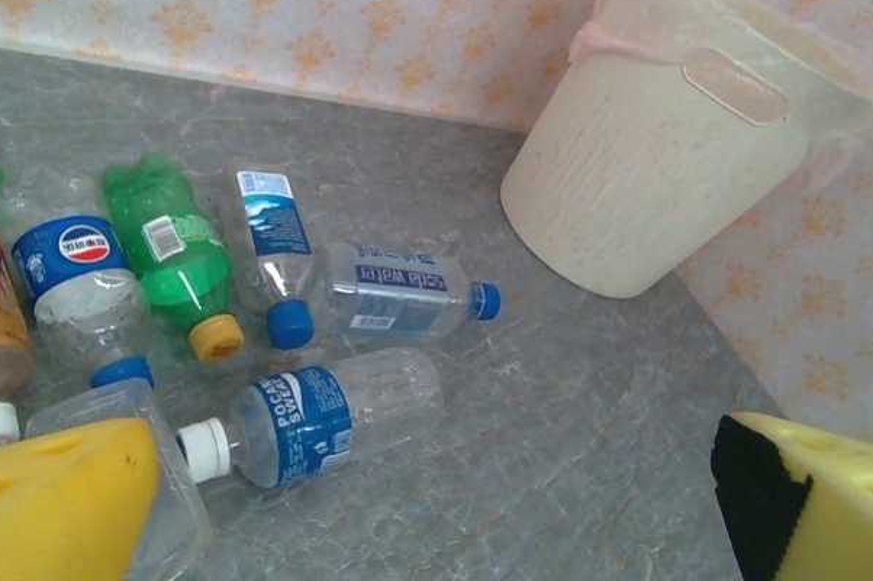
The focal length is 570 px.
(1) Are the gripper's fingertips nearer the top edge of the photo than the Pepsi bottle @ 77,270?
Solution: No.
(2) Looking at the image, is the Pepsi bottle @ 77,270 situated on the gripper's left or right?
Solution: Looks like left.
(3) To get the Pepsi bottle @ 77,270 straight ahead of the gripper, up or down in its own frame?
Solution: Move the gripper down.
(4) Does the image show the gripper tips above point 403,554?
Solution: Yes.
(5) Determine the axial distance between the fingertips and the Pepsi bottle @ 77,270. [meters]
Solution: Roughly 0.211 m.
